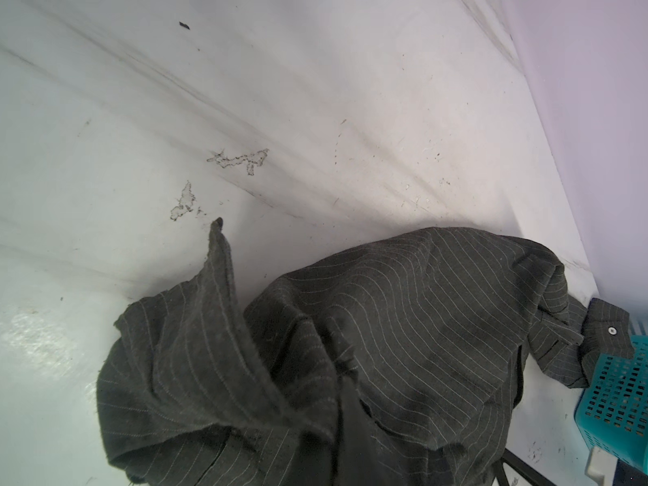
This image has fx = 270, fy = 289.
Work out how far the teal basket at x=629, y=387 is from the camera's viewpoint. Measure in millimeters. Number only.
449
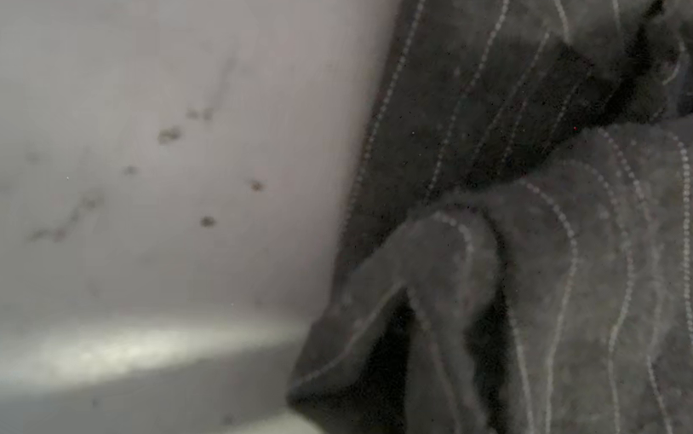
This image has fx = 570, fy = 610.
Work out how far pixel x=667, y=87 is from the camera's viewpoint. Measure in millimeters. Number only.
96
